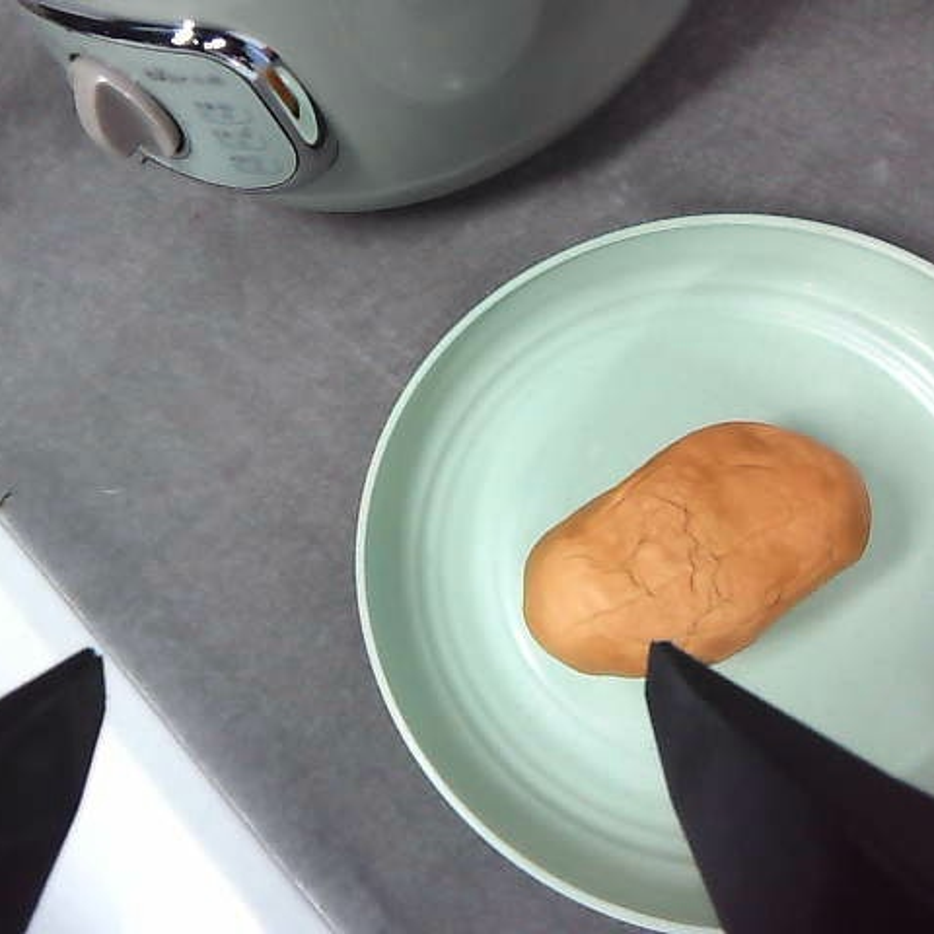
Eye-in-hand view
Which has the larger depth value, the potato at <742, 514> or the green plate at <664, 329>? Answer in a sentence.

Of the potato at <742, 514> and the green plate at <664, 329>, the one farther from the camera is the green plate.

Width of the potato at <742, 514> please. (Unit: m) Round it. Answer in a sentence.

The potato at <742, 514> is roughly 0.05 m across.

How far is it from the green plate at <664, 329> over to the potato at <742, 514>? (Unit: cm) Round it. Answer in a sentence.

The 3D distance between the green plate at <664, 329> and the potato at <742, 514> comes to 9 cm.

